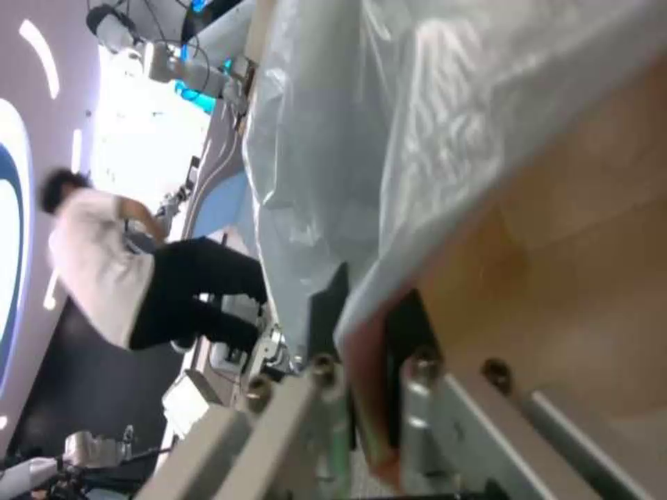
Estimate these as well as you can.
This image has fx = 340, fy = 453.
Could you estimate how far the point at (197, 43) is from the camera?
1668 mm.
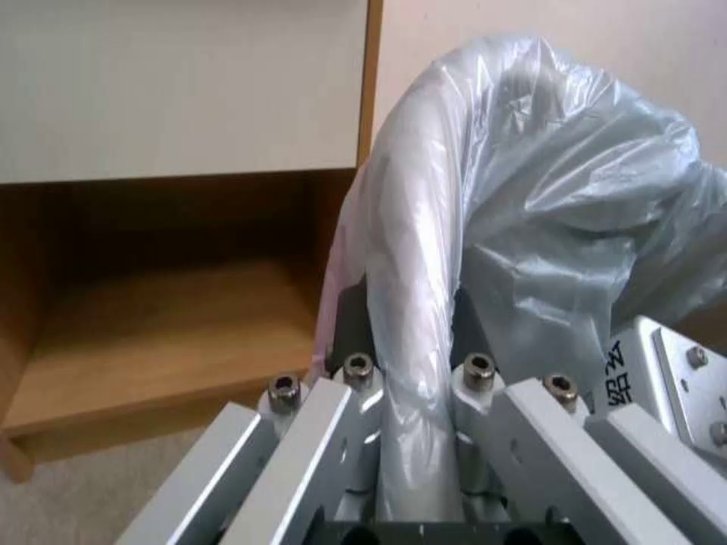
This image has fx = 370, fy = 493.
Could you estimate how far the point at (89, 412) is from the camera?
406 mm.
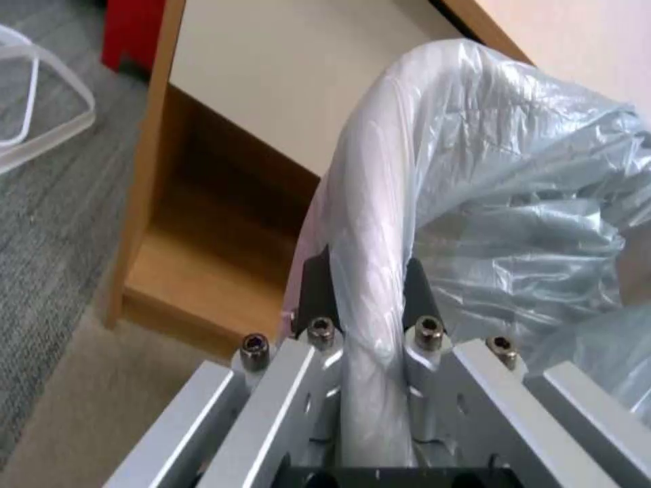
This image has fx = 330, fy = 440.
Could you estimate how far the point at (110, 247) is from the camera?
489 mm.
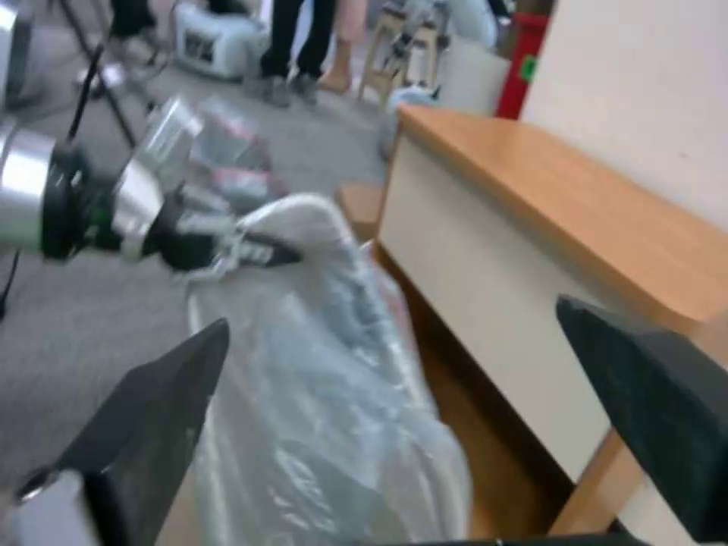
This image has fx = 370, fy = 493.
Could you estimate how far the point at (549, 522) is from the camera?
579 mm.
